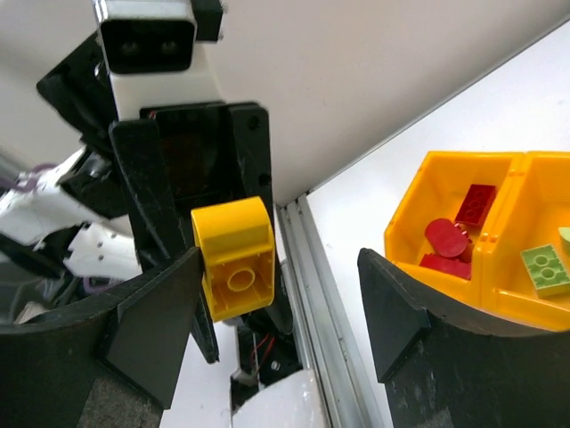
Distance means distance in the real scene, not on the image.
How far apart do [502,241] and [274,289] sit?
0.289 m

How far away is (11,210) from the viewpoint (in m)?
0.378

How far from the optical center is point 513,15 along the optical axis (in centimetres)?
63.3

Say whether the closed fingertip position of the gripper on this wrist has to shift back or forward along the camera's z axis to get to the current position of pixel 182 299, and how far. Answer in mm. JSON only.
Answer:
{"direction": "back", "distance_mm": 25}

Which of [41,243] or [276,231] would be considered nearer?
[41,243]

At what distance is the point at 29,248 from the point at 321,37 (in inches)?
21.31

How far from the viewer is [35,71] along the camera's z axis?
551 mm

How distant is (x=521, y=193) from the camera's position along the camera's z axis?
1.221 feet

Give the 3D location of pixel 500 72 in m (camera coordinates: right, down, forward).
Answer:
(0.367, -0.244, 0.609)

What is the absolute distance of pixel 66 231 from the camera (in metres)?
0.455

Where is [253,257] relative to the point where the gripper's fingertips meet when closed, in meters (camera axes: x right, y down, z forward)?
(-0.012, 0.001, 0.009)

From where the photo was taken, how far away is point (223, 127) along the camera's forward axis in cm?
19.9

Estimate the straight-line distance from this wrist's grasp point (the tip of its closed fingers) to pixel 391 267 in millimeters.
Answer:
51

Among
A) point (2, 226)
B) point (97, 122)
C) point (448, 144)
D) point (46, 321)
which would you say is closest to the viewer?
point (46, 321)

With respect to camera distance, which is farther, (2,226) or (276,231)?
(276,231)

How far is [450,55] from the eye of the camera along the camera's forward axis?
2.155 feet

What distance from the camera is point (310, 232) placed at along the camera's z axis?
2.157 feet

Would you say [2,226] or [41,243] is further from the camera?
[41,243]

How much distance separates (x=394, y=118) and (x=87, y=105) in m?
0.601

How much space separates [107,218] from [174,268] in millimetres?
255

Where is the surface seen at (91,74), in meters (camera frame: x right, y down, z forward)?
(-0.132, -0.090, 0.227)

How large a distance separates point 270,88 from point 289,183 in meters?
0.208

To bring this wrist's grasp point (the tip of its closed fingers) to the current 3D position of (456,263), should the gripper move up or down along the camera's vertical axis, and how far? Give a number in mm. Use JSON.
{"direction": "down", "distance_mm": 42}

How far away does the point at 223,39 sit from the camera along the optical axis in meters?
0.577

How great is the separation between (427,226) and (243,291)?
1.174 feet

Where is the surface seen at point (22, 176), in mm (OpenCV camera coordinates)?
(-294, -39, 376)

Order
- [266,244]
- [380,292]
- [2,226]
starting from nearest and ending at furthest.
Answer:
[380,292]
[266,244]
[2,226]
